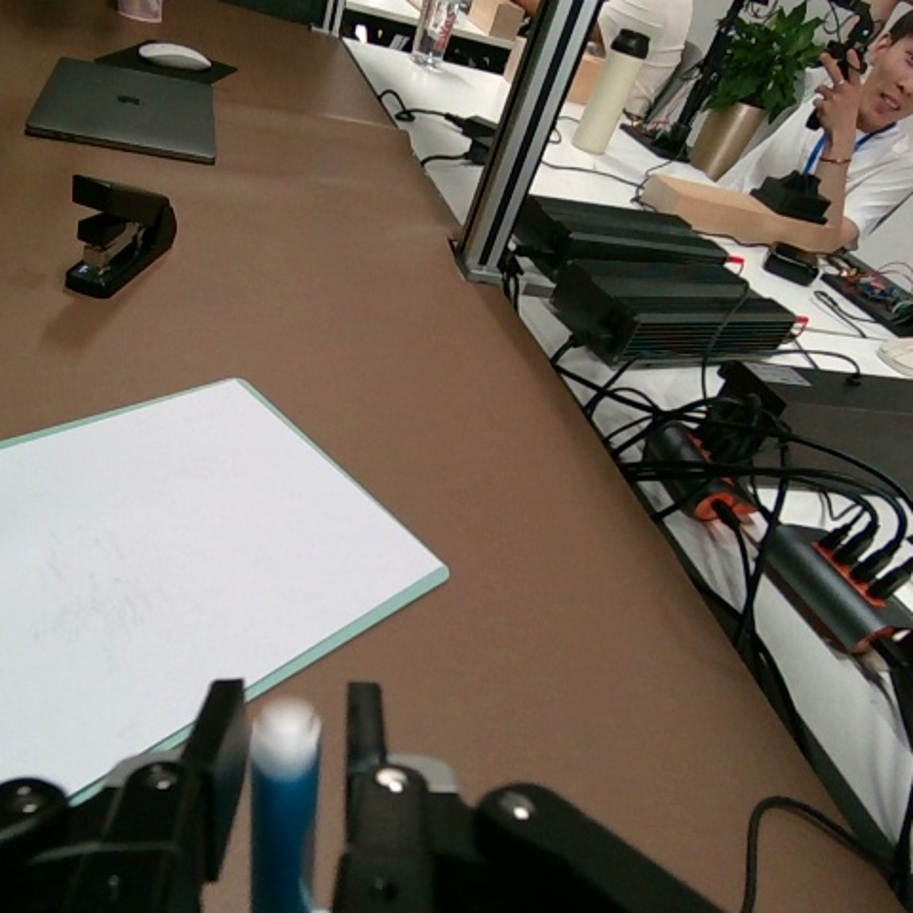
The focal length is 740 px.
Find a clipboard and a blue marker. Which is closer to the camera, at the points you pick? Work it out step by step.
Clipboard: at (50, 588), depth ≈ 36.6 cm
Blue marker: at (288, 731), depth ≈ 15.9 cm
Compare the depths: 15.9 < 36.6
Closer to the camera: blue marker
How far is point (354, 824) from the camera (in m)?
0.107
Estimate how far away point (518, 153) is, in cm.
75.4
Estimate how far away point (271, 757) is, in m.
0.155
